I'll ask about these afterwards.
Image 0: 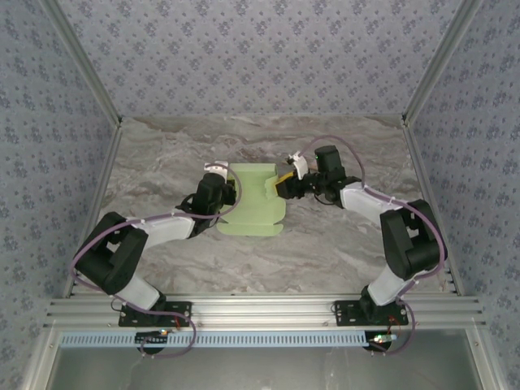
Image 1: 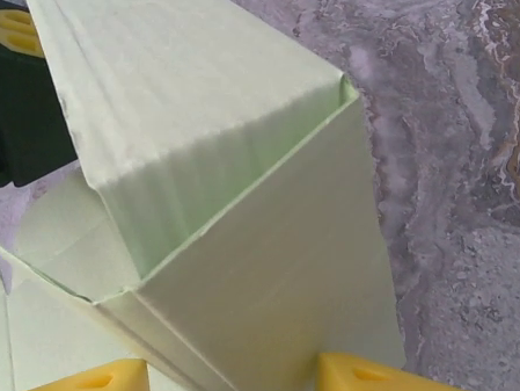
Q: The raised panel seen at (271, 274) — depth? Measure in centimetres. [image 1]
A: Somewhere near 7.5 centimetres.
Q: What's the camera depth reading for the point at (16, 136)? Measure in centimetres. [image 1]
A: 16.9 centimetres from the camera.
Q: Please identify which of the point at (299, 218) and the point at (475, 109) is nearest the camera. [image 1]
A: It looks like the point at (299, 218) is nearer.
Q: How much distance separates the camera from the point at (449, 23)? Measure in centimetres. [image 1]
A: Approximately 29.1 centimetres.
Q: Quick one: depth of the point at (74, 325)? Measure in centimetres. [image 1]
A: Approximately 22.8 centimetres.
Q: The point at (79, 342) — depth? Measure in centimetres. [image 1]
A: I'd estimate 22.2 centimetres.
